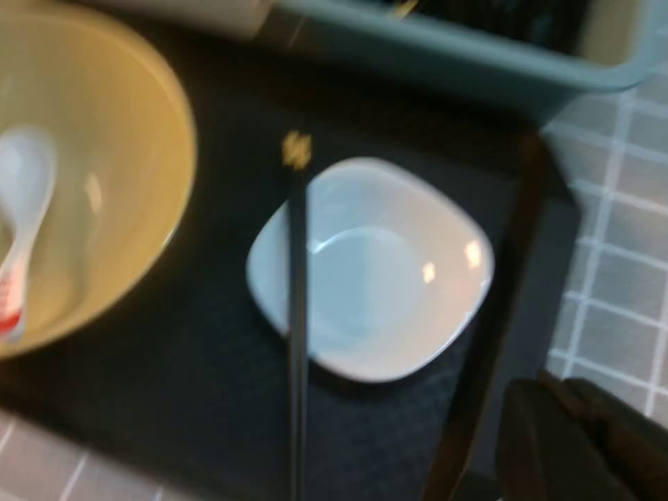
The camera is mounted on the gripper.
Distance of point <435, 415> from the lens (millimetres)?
~357mm
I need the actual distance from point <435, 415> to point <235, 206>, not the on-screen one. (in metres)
~0.175m
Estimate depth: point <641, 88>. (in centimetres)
~44.8cm
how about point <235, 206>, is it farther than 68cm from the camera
no
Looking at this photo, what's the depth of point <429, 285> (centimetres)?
~37.4cm
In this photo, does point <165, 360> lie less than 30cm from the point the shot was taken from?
no
